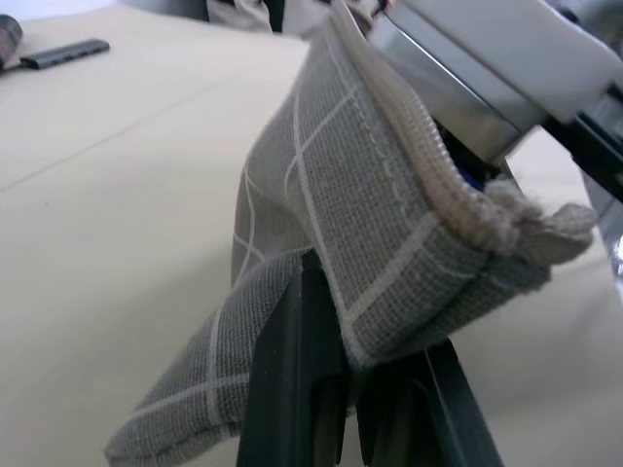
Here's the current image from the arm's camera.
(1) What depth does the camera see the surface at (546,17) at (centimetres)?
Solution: The depth is 7.1 centimetres.
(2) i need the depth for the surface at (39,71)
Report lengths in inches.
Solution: 15.5 inches.
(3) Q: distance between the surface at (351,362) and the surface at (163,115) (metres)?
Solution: I'd say 0.343 metres.
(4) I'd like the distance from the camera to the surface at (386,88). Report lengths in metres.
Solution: About 0.069 metres from the camera.
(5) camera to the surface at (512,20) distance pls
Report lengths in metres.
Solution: The depth is 0.072 metres.
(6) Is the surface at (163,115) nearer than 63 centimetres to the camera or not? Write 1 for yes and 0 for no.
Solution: 1
